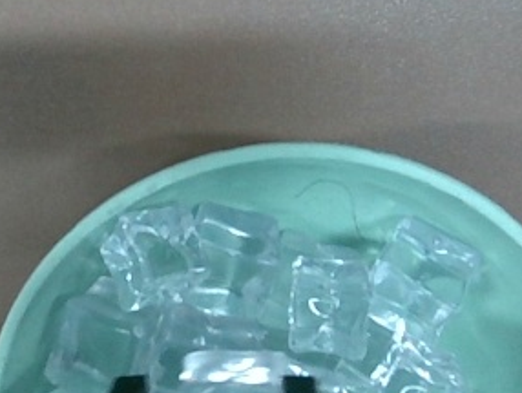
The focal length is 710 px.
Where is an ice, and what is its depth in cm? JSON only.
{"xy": [333, 284], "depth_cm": 18.1}
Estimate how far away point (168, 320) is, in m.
0.176
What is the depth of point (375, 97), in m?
0.192
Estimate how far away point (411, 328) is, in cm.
18.2
